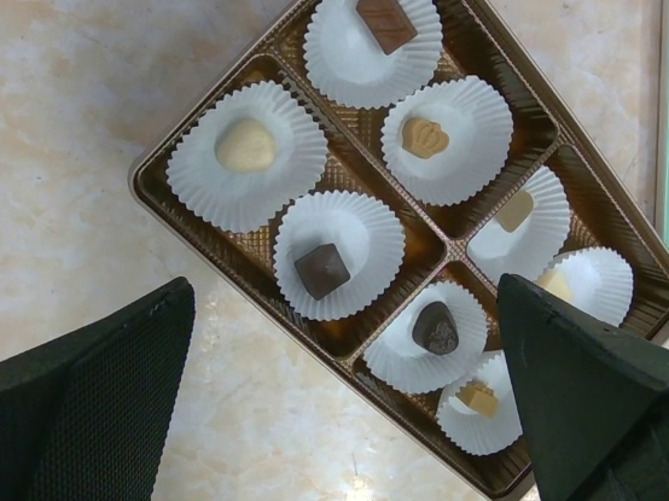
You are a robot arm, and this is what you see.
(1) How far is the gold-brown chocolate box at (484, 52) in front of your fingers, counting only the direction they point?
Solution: 18.6 cm
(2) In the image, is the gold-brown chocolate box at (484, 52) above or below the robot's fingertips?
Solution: above
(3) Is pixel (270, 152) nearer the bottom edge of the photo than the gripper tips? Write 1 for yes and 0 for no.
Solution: 0
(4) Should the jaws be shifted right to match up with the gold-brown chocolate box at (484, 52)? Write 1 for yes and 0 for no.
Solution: 1
